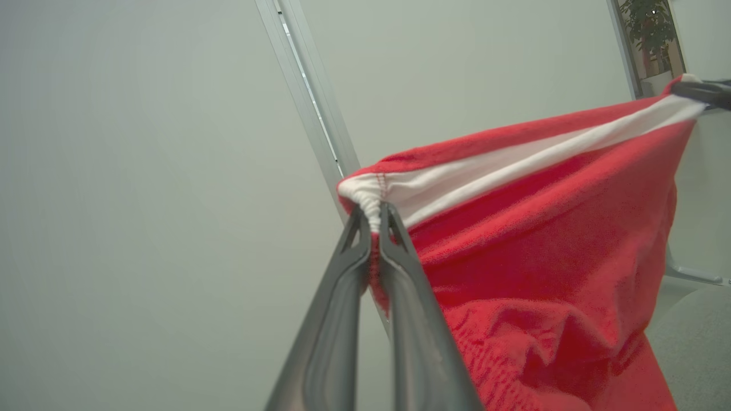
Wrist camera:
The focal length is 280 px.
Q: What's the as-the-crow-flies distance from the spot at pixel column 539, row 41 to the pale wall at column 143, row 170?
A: 87.0 cm
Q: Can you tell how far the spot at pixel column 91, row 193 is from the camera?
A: 37.5 cm
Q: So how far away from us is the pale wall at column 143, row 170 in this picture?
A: 39.4 cm
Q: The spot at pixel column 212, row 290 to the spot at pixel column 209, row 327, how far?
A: 6.0 cm
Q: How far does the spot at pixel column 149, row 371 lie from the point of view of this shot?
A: 39.5 cm
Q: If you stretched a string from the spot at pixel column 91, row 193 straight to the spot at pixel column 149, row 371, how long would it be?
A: 27.6 cm
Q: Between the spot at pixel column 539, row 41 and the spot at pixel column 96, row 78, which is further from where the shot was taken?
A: the spot at pixel column 539, row 41
